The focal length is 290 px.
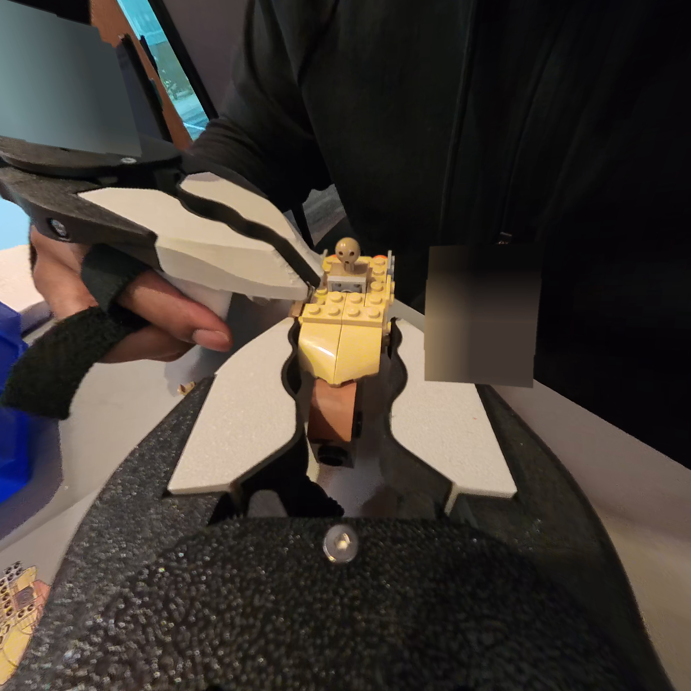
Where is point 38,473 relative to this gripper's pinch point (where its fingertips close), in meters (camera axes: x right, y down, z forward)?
(-0.219, 0.102, 0.064)

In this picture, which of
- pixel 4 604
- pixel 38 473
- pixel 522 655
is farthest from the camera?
pixel 38 473

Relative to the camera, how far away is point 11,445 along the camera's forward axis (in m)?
0.19

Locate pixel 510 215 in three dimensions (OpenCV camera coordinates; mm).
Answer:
(96, -76, 169)

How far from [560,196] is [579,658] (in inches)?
6.97

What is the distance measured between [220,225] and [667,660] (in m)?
0.23

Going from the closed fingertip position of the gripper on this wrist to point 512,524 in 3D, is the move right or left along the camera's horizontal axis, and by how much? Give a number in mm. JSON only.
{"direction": "right", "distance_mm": 33}

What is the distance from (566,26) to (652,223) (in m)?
0.09

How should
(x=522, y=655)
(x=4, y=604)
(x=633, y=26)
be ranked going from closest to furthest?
1. (x=522, y=655)
2. (x=633, y=26)
3. (x=4, y=604)

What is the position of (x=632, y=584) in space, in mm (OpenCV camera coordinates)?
(114, 95, 115)

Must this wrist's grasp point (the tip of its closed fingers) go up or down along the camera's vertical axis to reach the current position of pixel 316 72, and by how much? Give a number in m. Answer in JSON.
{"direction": "up", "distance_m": 0.200}

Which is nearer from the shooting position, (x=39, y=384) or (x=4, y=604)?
(x=39, y=384)

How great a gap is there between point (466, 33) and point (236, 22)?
0.67 metres

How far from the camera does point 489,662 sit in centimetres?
3.8

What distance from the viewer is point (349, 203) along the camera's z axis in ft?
0.95

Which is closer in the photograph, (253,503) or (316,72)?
(253,503)

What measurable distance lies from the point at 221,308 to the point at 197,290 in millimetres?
12

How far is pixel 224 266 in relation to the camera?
0.11 metres

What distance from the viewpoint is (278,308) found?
0.26 meters

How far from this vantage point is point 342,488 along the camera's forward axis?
15.9 cm

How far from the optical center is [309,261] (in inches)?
4.84

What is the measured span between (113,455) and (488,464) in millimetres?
244

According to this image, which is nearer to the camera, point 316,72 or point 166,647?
point 166,647

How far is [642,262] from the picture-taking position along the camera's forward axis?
0.13 m

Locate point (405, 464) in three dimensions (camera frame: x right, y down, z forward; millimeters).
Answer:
(14, 28, 68)

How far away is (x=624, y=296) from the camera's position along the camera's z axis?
5.68 inches

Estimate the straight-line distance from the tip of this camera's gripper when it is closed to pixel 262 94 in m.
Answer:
0.29
